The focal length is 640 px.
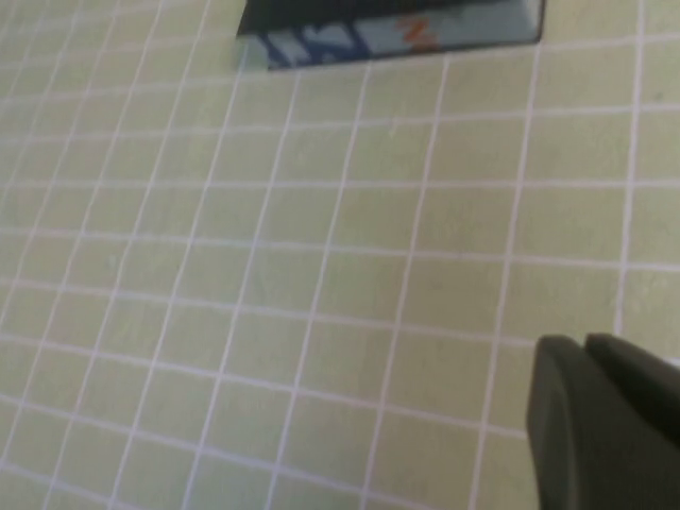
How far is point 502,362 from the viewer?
0.281 metres

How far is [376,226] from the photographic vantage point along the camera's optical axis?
13.09 inches

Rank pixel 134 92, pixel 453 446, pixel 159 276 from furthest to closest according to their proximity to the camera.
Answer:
1. pixel 134 92
2. pixel 159 276
3. pixel 453 446

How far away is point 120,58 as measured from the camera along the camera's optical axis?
1.574 ft

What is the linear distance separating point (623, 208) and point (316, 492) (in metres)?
0.186

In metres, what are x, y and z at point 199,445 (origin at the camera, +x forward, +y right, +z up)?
(0.334, -0.071, -0.091)

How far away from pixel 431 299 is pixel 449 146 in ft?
0.270

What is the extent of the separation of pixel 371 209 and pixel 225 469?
0.151m

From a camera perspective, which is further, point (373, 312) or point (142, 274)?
point (142, 274)

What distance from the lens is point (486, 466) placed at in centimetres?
26.9

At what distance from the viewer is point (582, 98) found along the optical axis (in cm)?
30.9

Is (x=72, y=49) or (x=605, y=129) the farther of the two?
(x=72, y=49)

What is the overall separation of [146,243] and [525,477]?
0.850ft

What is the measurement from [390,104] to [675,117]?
0.140m

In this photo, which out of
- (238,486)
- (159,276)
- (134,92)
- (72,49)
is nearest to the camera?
(238,486)

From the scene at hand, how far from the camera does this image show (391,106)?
355mm

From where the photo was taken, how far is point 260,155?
384mm

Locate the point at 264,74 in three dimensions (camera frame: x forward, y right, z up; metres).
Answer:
(0.406, -0.046, 0.122)

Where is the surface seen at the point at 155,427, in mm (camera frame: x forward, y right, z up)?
(350, -98, -86)

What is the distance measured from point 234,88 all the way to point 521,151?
19.4 cm

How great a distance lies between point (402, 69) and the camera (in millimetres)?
361

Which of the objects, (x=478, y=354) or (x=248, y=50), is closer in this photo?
(x=478, y=354)

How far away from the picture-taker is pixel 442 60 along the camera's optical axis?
0.352 meters
